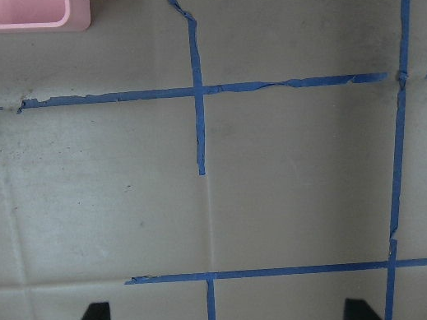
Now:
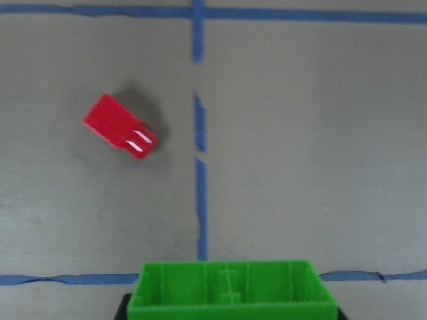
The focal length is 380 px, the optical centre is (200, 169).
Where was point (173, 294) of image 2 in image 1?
moved
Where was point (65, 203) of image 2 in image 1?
[295, 17]
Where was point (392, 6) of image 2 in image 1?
out of view
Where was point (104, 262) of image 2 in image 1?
[325, 66]
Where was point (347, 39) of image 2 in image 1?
out of view
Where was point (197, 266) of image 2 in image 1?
moved
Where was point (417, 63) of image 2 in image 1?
out of view
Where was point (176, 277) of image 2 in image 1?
moved
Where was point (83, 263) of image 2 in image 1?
[308, 69]
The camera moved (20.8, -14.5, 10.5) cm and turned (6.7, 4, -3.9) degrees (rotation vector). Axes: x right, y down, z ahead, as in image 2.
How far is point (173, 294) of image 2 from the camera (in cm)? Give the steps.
Match in image 1: it moved, so can't triangulate
Estimated depth ≈ 14.0 cm
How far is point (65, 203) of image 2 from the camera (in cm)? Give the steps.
Match in image 1: (295, 17)
Lens distortion: small
With the camera's turn undone = (295, 17) rotated by (-6.7, -4, 3.9) degrees = (272, 74)
Parallax in x = 272 - 65 = 207 px
Pixels from centre = 272 - 200 = 72 px
Depth = (focal length · move right - pixels from centre · move ahead) / parallax = (380 · 20.8 - 72 · 10.5) / 207 = (7904 - 756) / 207 = 7148 / 207 = 34.5 cm
